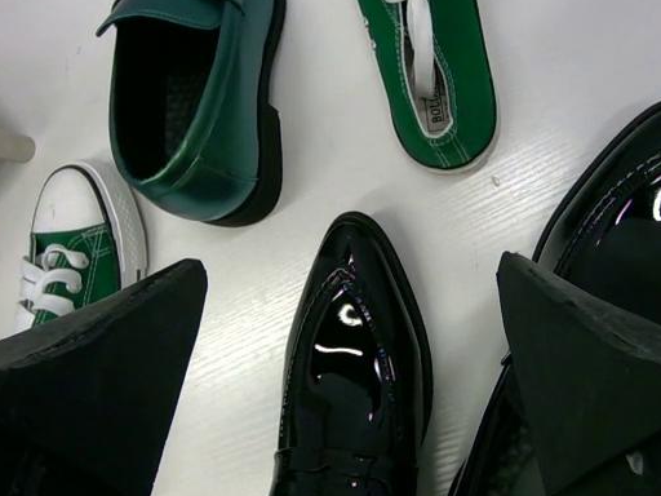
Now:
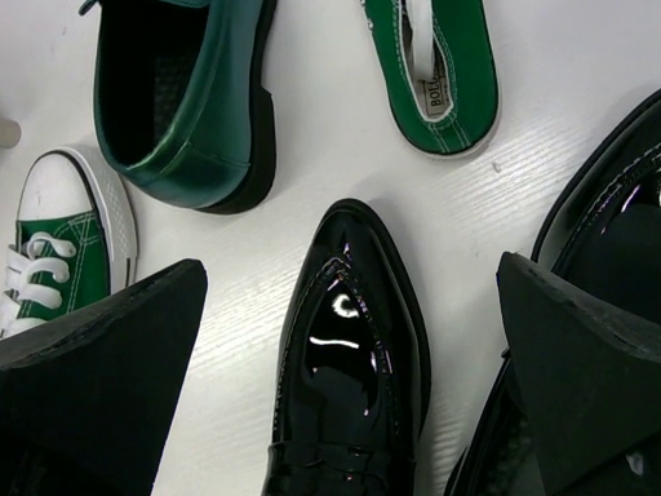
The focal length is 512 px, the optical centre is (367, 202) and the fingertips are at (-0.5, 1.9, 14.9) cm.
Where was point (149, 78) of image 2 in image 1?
[161, 95]
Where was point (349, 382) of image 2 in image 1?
[353, 389]
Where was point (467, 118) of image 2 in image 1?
[467, 134]
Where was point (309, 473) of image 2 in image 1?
[314, 478]
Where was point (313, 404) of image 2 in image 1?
[318, 411]
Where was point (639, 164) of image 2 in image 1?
[632, 178]
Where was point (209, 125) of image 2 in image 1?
[220, 141]
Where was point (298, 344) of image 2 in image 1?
[304, 352]
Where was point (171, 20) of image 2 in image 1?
[183, 40]
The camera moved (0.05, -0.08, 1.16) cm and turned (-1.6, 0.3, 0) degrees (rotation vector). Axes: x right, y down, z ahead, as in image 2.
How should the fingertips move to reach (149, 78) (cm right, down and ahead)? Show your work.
Same point in image 1: (161, 95)
Lens distortion: small
Without the rotation = (161, 95) rotated by (1.6, -0.3, 0) degrees = (157, 80)
Disparity in x = 157 - 149 = 8 px, too small to triangulate
Depth ~ 33.3 cm
Right of the camera ~ -14.4 cm
Down from the camera ~ -8.2 cm
From the fingertips = (right, down, depth) - fingertips = (-14.4, -8.2, 33.3) - (-0.5, 1.9, 14.9) = (-13.9, -10.1, 18.4) cm
Between the fingers? no
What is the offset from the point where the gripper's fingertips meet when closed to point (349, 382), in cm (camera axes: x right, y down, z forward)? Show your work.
Same point in image 1: (353, 389)
Lens distortion: small
Without the rotation = (353, 389) rotated by (1.6, -0.3, 0) degrees = (350, 373)
Disparity in y = 373 - 382 = -9 px, too small to triangulate
Depth ~ 28.1 cm
Right of the camera = (x - centre x) * depth / focal length = (349 - 367) * 28.1 / 512 = -1.0 cm
Down from the camera = (y - centre y) * depth / focal length = (382 - 202) * 28.1 / 512 = 9.9 cm
From the fingertips = (right, down, depth) - fingertips = (-1.0, 9.9, 28.1) - (-0.5, 1.9, 14.9) = (-0.5, 8.0, 13.2) cm
Between the fingers? no
